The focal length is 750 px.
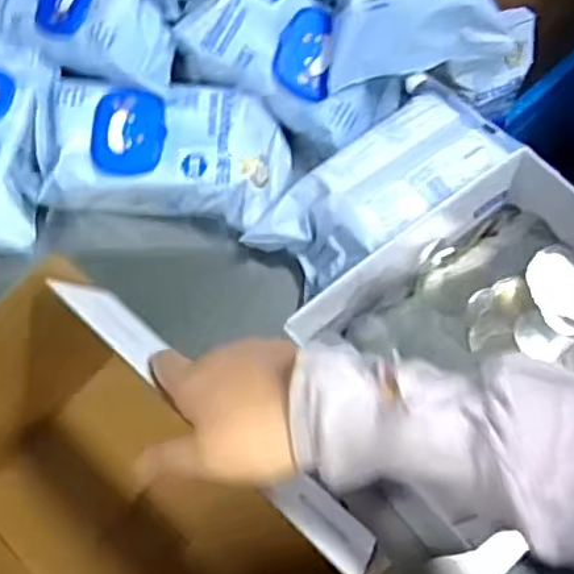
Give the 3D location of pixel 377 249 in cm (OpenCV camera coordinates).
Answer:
(7.3, -3.1, 61.4)

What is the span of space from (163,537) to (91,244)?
0.947 ft

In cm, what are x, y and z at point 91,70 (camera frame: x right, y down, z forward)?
(-18.1, -20.0, 67.2)

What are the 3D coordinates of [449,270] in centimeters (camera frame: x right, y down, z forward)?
(13.9, -1.5, 65.0)

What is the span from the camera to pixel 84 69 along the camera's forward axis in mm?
673

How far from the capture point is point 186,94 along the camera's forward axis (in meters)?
0.682

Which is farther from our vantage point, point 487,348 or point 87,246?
point 87,246

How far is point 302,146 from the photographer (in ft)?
2.467

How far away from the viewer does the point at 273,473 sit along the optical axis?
0.343m

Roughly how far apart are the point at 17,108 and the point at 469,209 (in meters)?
0.423

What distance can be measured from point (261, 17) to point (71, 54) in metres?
0.180

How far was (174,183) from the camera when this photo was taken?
651 millimetres

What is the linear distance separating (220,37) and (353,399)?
42.1cm

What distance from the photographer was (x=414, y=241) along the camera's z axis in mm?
626

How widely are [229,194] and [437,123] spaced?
0.200 m

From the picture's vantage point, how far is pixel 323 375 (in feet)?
1.113

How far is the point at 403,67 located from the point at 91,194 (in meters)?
0.309

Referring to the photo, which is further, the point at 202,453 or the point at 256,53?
the point at 256,53

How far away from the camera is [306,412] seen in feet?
1.113

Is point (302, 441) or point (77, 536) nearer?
point (302, 441)

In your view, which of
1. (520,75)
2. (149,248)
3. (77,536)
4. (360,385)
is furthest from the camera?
(520,75)

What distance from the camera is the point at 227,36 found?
646 millimetres

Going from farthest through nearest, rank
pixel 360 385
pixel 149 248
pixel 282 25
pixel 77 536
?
pixel 149 248 → pixel 282 25 → pixel 77 536 → pixel 360 385
